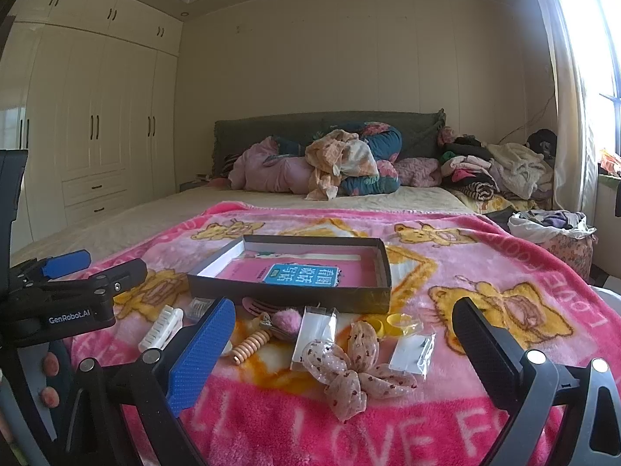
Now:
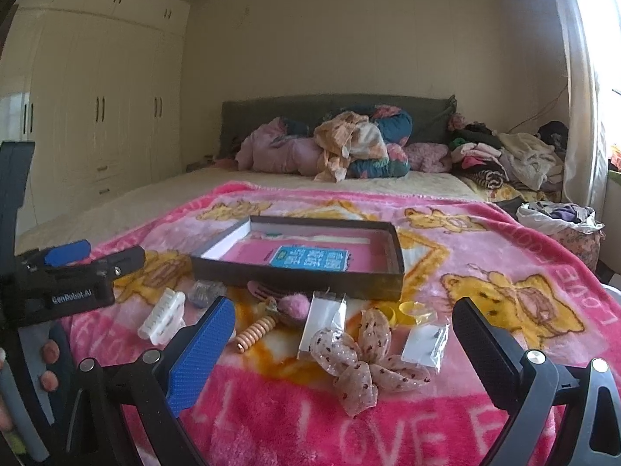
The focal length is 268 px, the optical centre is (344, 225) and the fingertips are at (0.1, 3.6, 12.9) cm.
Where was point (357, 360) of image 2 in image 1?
[346, 369]
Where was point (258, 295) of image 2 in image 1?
[252, 311]
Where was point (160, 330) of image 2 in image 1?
[160, 345]
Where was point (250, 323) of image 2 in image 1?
[245, 337]
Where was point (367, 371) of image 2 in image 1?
[356, 379]
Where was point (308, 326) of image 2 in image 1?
[300, 339]
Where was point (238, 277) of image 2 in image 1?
[233, 293]
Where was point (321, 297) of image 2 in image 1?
[312, 312]
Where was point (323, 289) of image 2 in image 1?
[314, 304]
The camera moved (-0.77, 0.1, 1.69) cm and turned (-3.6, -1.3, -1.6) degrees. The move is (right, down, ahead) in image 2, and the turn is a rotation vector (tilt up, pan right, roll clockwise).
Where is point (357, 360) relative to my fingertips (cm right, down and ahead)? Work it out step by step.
In image 1: (346, 369)
Lens distortion: too large to triangulate
Estimated depth ~ 22.1 cm
Right of the camera ~ 1.1 cm
Down from the camera ~ 12.2 cm
From the fingertips = (right, down, depth) - fingertips = (1.1, 12.2, 22.1) - (0.1, 3.6, 12.9) = (1.0, 8.6, 9.2) cm
Between the fingers? no
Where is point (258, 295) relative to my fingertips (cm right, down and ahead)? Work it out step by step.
In image 1: (252, 311)
Lens distortion: small
Without the rotation = (252, 311) rotated by (3.6, 1.3, 1.6) degrees = (258, 290)
Parallax in y = 290 - 295 = -5 px, too small to triangulate
Estimated depth ~ 30.8 cm
Right of the camera ~ -10.6 cm
Down from the camera ~ 8.6 cm
From the fingertips = (right, down, depth) - fingertips = (-10.6, 8.6, 30.8) - (0.1, 3.6, 12.9) = (-10.7, 5.0, 17.9) cm
Between the fingers? no
